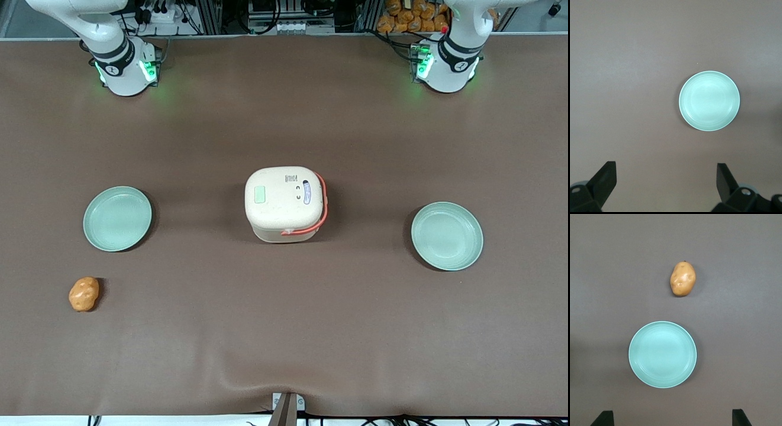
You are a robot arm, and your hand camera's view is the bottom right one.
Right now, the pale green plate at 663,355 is 443 mm from the gripper tips.
